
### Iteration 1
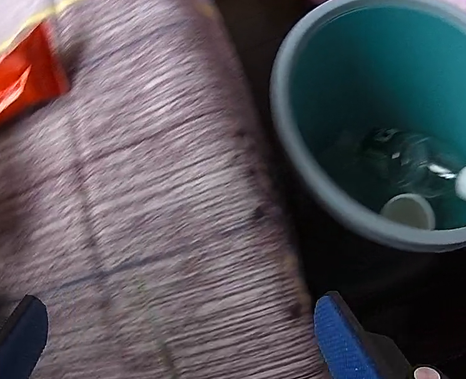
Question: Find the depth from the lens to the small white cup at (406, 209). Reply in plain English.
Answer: Somewhere near 378mm.


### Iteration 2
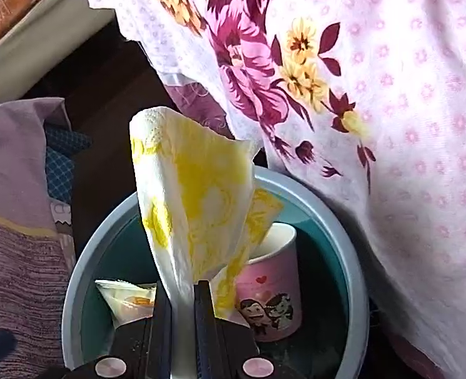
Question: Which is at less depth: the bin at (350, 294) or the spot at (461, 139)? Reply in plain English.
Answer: I'd say the spot at (461, 139).

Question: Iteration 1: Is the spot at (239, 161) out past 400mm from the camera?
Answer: No.

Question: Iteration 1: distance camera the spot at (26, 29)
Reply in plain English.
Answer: The spot at (26, 29) sits about 302mm away.

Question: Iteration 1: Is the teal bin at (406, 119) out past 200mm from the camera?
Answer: Yes.

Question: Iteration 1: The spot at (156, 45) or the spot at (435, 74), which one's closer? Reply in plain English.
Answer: Looks like the spot at (156, 45).

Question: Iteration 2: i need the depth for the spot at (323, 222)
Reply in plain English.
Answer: I'd say 256mm.

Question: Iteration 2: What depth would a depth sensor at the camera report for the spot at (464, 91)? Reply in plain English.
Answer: 129mm or so.

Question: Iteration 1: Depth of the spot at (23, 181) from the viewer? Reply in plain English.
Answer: That's 252mm.

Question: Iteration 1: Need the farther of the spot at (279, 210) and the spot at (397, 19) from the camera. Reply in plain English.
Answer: Looks like the spot at (397, 19).

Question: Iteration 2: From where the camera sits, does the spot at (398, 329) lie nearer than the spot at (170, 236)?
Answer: No.

